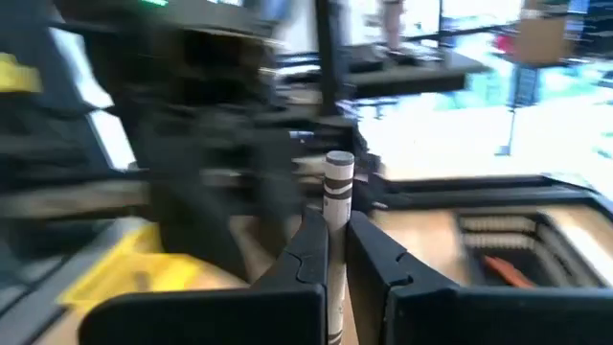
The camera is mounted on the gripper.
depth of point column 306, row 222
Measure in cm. Roughly 9.5 centimetres from the viewpoint.
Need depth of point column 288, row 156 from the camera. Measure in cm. Approximately 16.6 centimetres.
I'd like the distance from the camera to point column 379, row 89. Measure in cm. The depth is 87.0 centimetres.
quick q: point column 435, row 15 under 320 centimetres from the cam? Yes.
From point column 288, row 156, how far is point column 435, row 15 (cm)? 272.7 centimetres
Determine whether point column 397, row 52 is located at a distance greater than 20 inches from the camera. Yes.
